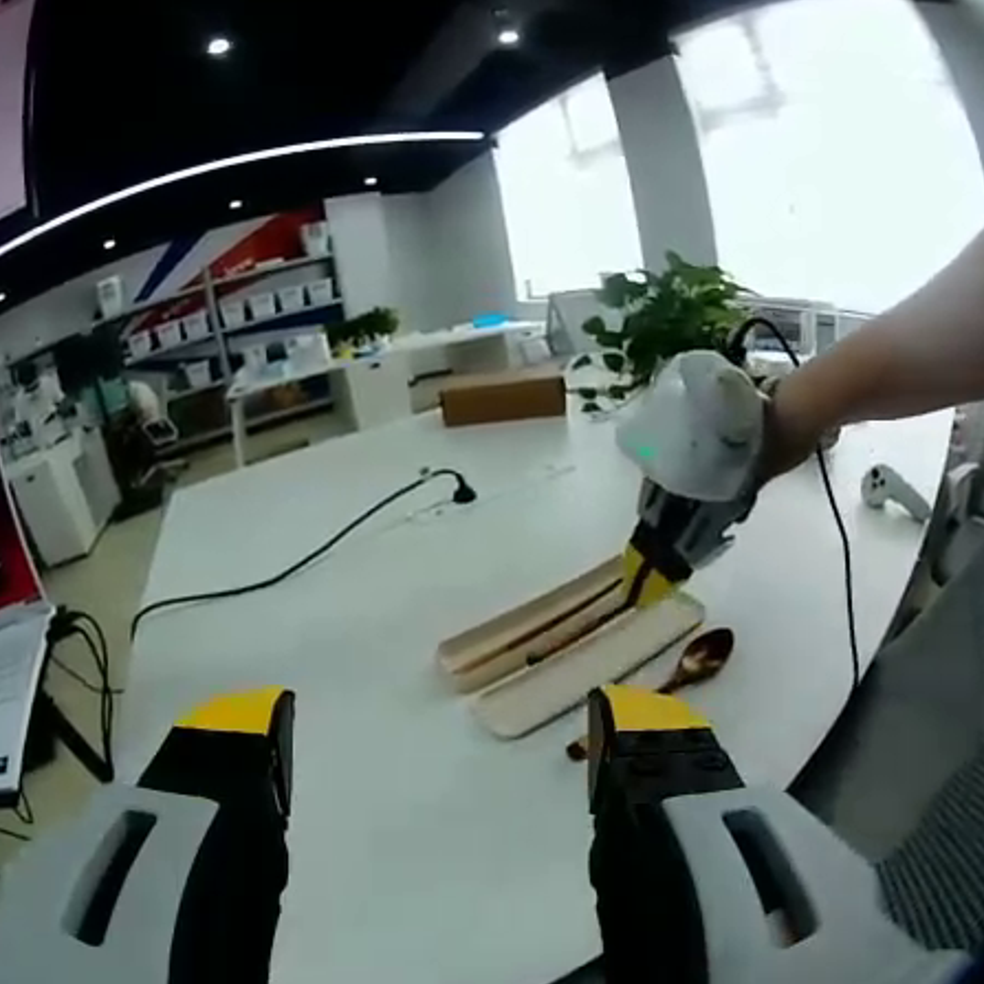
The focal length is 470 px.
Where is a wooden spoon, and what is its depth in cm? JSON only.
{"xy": [705, 654], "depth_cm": 34.5}
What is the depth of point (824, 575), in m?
0.398
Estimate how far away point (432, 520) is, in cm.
69.8
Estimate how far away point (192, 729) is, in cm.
7.8
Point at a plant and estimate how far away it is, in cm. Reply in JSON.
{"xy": [676, 309], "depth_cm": 94.5}
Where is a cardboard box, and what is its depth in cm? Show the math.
Position in the image: (509, 395)
Edges: (440, 403), (565, 390)
Apparent size = √((565 - 440)² + (403 - 390)²) = 126 px
Real size ≈ 30.4 cm
Distance from the camera = focal length · real size / apparent size = 470 · 30.4 / 126 = 113.4 cm
